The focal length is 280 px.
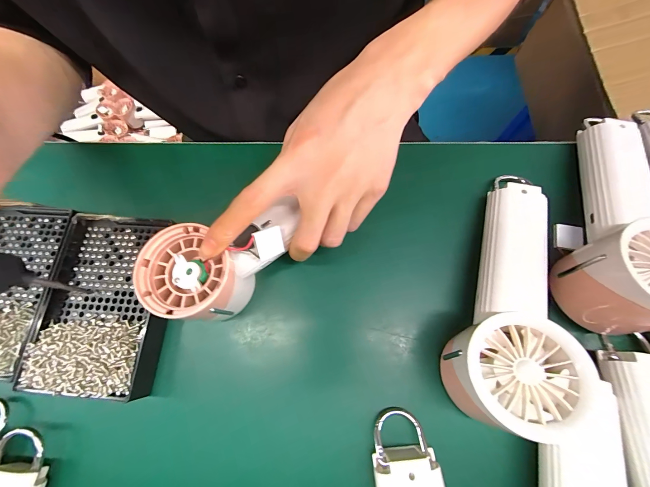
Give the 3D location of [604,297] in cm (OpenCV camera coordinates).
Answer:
(18.3, 3.5, 18.1)

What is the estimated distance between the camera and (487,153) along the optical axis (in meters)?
0.271

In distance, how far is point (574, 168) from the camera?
238mm

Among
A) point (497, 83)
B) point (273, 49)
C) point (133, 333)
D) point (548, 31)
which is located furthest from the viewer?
point (497, 83)

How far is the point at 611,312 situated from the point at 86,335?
14.80 inches

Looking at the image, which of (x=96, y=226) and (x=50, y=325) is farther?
(x=96, y=226)

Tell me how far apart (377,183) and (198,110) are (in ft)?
0.659

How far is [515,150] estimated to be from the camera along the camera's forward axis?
0.258m

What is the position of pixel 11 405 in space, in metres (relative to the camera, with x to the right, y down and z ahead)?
(-0.237, 0.122, 0.208)

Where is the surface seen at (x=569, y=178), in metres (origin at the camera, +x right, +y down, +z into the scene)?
(0.211, -0.056, 0.238)

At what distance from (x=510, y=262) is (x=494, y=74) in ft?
3.544

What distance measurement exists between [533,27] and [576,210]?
34.63 inches

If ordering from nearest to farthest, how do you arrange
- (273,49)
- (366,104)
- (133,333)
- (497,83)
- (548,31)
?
1. (366,104)
2. (133,333)
3. (273,49)
4. (548,31)
5. (497,83)

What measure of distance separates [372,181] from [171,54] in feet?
0.673

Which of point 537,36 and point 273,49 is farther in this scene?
point 537,36

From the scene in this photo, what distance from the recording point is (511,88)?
0.889 metres

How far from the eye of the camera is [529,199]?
0.214 meters

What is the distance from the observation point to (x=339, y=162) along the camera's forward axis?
17.4 cm

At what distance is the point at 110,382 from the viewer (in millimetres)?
193

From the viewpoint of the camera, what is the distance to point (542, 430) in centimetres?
13.8

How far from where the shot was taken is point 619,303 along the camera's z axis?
6.85 inches

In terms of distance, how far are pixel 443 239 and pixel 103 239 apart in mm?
314
